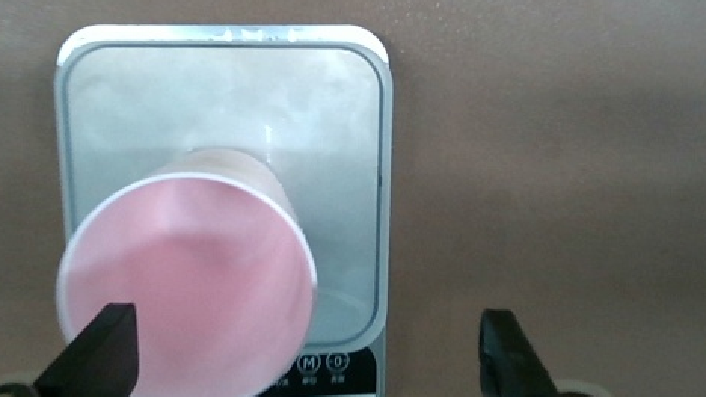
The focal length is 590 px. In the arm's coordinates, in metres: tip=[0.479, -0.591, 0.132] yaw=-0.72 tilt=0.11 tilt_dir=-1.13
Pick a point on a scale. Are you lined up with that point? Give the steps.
Scale: at (297, 97)
Going straight down, the gripper lands at: (306, 296)
Error right in the picture ≈ 0.000 m
Error up in the picture ≈ 0.060 m
Picture right, in the arm's axes = (cos(yaw), sin(yaw)) = (cos(-0.72), sin(-0.72)) = (0.752, -0.659)
Picture up, in the arm's axes = (-sin(yaw), cos(yaw)) = (0.659, 0.752)
Move = error right * picture right + error up * picture up = 0.000 * (0.752, -0.659) + 0.060 * (0.659, 0.752) = (0.040, 0.045) m
Goal = tip + move = (0.479, -0.591) + (0.040, 0.045) = (0.519, -0.546) m
Distance to move = sqrt(0.040^2 + 0.045^2) = 0.060 m
Lined up (within 0.02 m)? 0.060 >= 0.02, so no
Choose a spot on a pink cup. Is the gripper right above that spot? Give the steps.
Pink cup: at (199, 242)
Going straight down, the gripper lands at: (306, 296)
Error right in the picture ≈ -0.044 m
Error up in the picture ≈ -0.001 m
Picture right, in the arm's axes = (cos(yaw), sin(yaw)) = (cos(-0.72), sin(-0.72)) = (0.752, -0.659)
Picture up, in the arm's axes = (-sin(yaw), cos(yaw)) = (0.659, 0.752)
Move = error right * picture right + error up * picture up = -0.044 * (0.752, -0.659) + (-0.001) * (0.659, 0.752) = (-0.034, 0.028) m
Goal = tip + move = (0.479, -0.591) + (-0.034, 0.028) = (0.445, -0.563) m
Distance to move = sqrt((-0.034)^2 + 0.028^2) = 0.044 m
Lined up (within 0.02 m)? 0.044 >= 0.02, so no
